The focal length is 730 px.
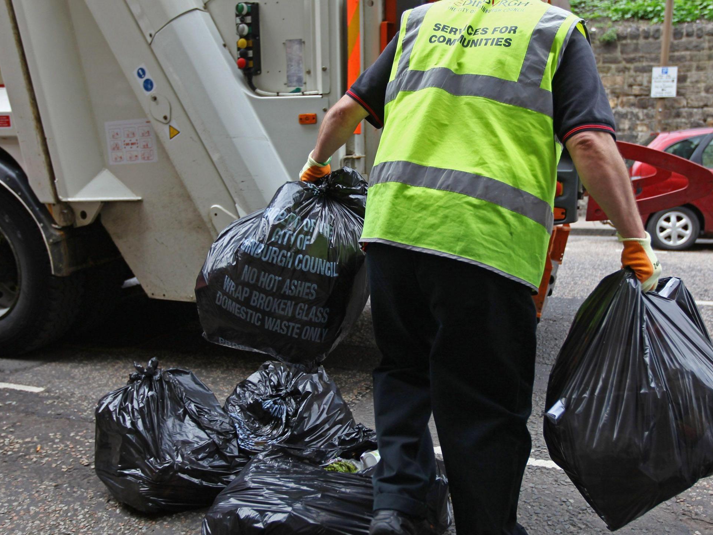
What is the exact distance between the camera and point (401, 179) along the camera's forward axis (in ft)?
5.96

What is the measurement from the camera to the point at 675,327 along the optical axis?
1819 millimetres

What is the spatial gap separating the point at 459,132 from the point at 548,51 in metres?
0.27

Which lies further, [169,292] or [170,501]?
[169,292]

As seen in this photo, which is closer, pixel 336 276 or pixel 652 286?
pixel 652 286

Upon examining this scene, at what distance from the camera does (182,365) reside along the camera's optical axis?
374cm

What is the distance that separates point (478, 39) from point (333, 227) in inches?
33.2

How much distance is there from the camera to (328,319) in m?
2.40

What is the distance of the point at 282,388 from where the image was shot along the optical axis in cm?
257

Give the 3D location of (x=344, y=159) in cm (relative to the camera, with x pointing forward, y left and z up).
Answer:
(345, 6, 51)

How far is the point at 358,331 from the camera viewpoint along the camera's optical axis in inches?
171

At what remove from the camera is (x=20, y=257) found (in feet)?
12.0

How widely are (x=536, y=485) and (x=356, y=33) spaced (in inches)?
81.7

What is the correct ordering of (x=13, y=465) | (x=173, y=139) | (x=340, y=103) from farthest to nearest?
(x=173, y=139) → (x=13, y=465) → (x=340, y=103)

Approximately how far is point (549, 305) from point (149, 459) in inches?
141

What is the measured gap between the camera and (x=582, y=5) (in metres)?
12.6

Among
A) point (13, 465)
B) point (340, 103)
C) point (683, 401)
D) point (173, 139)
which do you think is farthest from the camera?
point (173, 139)

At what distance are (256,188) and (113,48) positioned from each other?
938 millimetres

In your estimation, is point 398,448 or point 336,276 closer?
point 398,448

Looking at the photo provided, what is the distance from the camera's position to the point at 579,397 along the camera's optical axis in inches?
69.6

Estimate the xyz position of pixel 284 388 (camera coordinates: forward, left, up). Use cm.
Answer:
(256, 25, -42)

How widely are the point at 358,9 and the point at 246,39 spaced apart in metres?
0.53

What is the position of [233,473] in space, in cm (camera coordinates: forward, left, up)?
(232, 39, -66)
